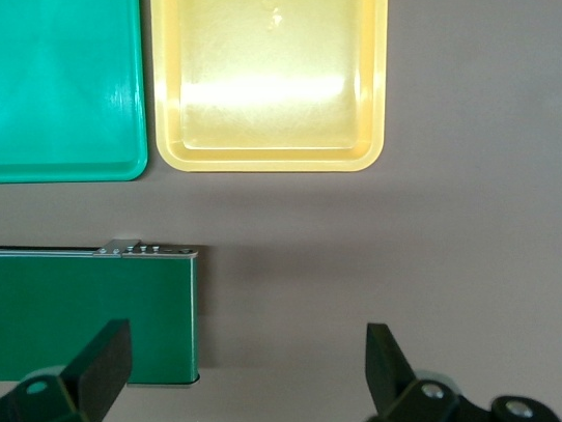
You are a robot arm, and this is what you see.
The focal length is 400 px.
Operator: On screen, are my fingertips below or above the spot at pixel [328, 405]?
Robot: Above
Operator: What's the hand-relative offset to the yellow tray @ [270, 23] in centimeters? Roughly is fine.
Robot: Right 0 centimeters; up 22 centimeters; forward 34 centimeters
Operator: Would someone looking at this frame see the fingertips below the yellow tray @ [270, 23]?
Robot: Yes
